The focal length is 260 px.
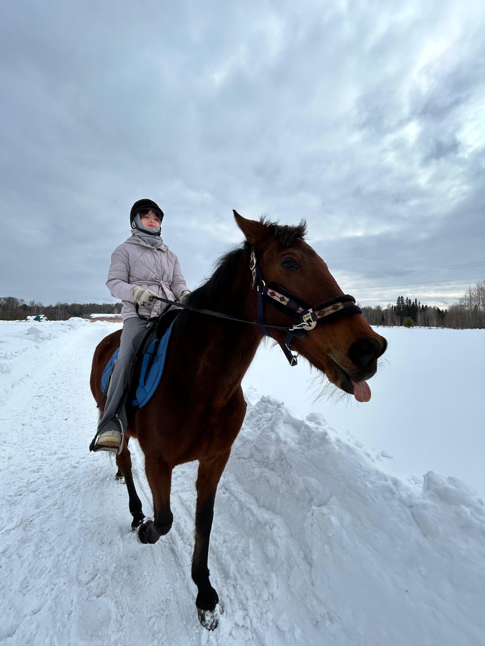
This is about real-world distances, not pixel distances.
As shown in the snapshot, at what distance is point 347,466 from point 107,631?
248cm

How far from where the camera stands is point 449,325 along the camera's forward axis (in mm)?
54625

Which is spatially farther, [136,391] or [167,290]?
[167,290]

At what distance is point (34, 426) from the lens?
4914 millimetres

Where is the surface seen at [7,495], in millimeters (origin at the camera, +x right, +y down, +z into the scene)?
(-2875, 2109, 3172)

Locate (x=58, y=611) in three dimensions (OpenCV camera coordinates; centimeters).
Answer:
(-141, 222, 199)

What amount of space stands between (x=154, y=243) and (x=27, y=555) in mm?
3295

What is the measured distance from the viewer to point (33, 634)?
1.84 meters

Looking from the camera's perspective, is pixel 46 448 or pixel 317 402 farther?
pixel 317 402

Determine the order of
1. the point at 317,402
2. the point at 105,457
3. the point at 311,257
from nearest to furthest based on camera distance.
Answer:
the point at 311,257
the point at 105,457
the point at 317,402

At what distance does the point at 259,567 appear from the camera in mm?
2338

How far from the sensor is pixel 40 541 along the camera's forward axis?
8.51 feet

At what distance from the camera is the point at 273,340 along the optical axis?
6.94ft

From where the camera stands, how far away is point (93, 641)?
6.00 ft

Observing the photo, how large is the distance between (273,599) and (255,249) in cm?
279

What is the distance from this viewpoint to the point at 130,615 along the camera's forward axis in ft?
6.55

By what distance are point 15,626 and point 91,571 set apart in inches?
20.7

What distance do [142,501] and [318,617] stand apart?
7.37 ft

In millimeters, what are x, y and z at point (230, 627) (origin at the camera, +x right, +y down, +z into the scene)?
(-92, 2335, 1986)

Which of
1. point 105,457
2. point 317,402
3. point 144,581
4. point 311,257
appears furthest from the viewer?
point 317,402

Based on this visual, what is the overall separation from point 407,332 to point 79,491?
2318 cm

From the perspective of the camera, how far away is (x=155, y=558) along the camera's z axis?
2469 mm

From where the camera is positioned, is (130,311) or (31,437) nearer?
(130,311)
